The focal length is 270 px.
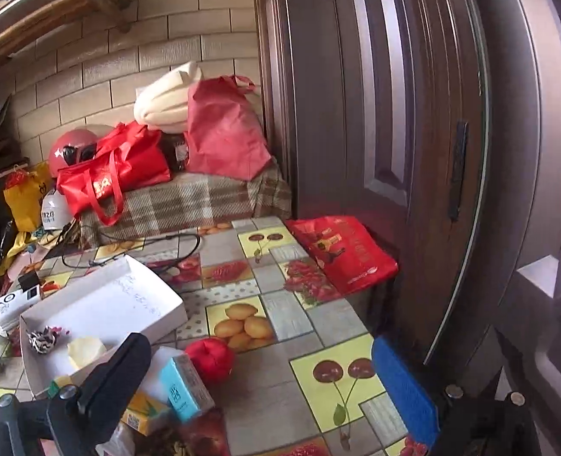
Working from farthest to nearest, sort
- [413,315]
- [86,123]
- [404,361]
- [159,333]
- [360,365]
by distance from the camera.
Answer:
[86,123]
[413,315]
[159,333]
[360,365]
[404,361]

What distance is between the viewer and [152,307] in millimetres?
430

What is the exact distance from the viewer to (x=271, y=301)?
0.445m

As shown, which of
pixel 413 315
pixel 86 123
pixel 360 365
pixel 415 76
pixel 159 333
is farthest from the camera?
pixel 86 123

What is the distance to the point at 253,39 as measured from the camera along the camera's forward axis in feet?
3.179

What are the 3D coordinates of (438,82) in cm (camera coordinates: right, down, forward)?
(23.5, -22.1, 29.8)

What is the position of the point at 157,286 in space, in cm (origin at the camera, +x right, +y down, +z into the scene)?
(-23.1, 10.7, 45.2)

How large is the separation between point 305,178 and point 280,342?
0.608 metres

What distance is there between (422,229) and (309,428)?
0.346m

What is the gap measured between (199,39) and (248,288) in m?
1.076

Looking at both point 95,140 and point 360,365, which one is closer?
point 360,365

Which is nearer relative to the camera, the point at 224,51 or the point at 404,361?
the point at 404,361

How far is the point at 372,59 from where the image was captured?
0.611m

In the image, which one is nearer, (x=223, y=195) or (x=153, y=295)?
(x=153, y=295)

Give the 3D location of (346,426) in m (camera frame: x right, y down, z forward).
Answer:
(0.081, 0.219, 0.230)

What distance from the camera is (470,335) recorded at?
1.278 feet

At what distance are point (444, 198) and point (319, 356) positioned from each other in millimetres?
296

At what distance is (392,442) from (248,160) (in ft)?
2.453

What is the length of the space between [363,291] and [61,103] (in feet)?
4.808

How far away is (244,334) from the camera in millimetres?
380

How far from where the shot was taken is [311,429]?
0.232 metres

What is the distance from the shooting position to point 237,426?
0.782ft

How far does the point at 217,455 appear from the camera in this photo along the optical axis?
0.200 metres
